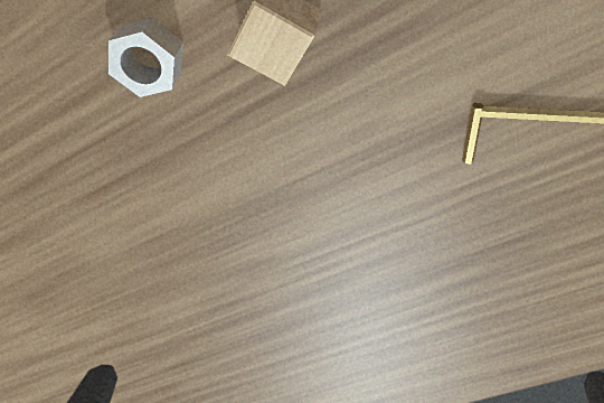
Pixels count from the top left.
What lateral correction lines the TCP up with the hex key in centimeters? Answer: Right 8.0 cm.
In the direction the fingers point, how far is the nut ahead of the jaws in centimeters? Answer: Around 14.8 cm.
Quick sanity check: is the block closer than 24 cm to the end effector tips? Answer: Yep.
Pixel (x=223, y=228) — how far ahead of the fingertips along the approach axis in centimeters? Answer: Around 15.3 cm.
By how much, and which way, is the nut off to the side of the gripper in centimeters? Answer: Left 8.9 cm.
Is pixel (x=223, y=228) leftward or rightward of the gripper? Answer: Left.
